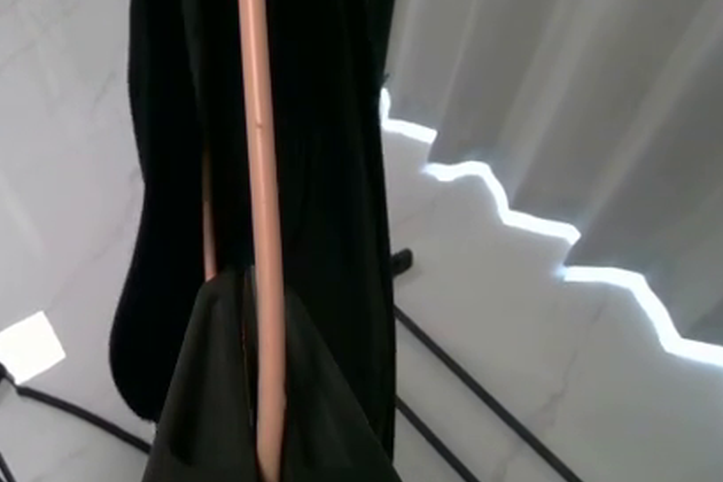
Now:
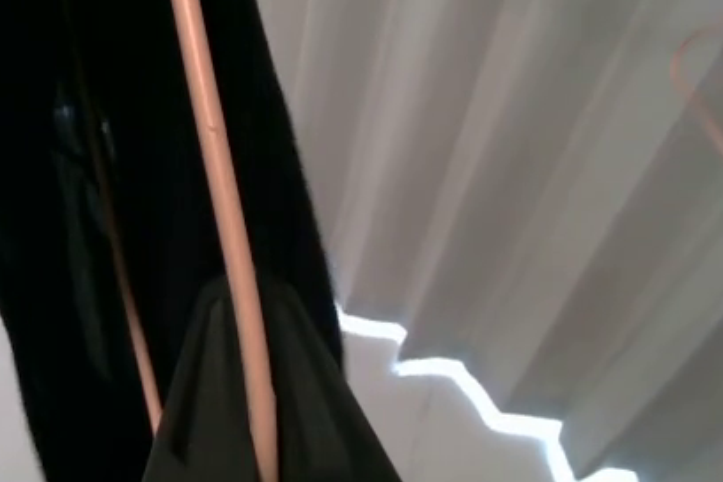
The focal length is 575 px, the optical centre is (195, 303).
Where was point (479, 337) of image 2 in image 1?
[679, 246]
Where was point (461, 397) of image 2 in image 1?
[638, 312]
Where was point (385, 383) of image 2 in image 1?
[547, 289]
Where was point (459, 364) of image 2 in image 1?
[640, 277]
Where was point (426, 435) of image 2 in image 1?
[587, 349]
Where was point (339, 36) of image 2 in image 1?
out of view
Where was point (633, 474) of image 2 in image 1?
out of view
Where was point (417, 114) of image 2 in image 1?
out of view
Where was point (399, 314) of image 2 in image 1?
[579, 213]
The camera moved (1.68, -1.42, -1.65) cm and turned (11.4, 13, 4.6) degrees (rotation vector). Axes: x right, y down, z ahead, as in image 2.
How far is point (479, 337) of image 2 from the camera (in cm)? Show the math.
Same point in image 1: (679, 246)
Lens distortion: too large to triangulate
Estimated depth ~ 126.8 cm
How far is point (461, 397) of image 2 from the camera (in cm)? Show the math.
Same point in image 1: (638, 312)
Lens distortion: too large to triangulate
Estimated depth ~ 133.2 cm
